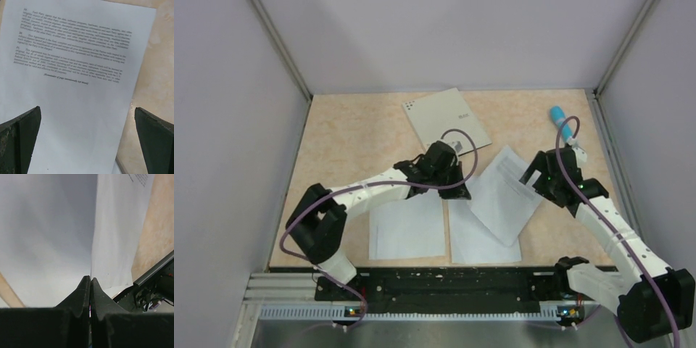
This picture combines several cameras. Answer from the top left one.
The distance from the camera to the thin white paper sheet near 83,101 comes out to two hundred sixty-nine millimetres.
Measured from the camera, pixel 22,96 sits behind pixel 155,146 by two hundred fourteen millimetres.
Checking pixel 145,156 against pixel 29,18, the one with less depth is pixel 145,156.
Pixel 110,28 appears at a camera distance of two hundred thirty millimetres.
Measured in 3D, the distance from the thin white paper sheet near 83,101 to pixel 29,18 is one hundred seventy-one millimetres.
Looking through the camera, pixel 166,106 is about two hundred twenty-four millimetres away.
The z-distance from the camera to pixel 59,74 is two hundred seventy-five millimetres.
